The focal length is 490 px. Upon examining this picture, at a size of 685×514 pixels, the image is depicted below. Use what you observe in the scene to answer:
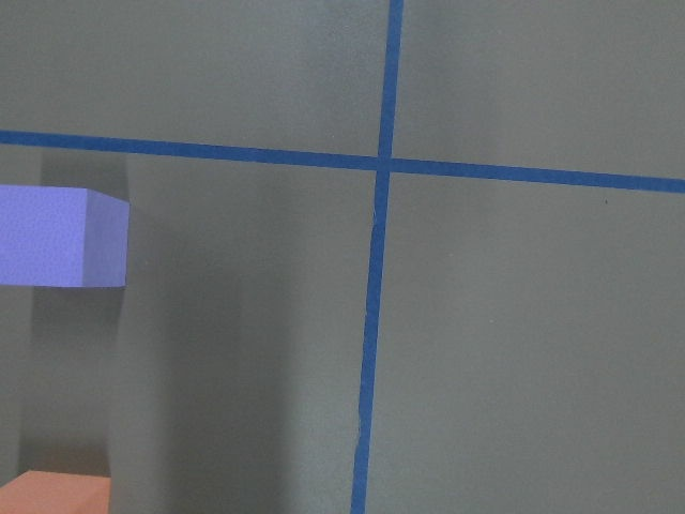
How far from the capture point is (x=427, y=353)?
359 mm

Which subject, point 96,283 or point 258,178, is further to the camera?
point 258,178

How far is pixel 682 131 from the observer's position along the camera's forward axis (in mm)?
363

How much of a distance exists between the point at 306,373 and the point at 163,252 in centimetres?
13.6

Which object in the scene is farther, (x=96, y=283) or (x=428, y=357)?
(x=428, y=357)

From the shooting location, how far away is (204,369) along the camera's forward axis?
1.171 feet

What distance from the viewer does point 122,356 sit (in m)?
0.356

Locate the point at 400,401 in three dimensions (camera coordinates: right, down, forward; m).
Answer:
(0.042, 0.106, 0.358)

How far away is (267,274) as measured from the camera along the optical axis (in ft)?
1.178

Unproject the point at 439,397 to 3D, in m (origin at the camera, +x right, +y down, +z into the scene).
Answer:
(0.070, 0.103, 0.358)

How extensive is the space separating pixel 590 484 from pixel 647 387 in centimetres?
8.2

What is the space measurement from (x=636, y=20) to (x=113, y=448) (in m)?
0.494

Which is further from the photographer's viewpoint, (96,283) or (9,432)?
(9,432)

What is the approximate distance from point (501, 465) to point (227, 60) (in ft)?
1.168

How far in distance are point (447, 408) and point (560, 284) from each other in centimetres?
12.2

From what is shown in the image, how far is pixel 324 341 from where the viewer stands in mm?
358

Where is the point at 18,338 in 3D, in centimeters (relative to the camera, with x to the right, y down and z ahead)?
(-23.4, 6.1, 35.6)

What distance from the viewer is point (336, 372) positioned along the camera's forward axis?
14.09 inches

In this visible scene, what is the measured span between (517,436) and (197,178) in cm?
29.9

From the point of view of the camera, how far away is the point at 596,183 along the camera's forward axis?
362mm

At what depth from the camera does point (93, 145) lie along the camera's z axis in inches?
14.17
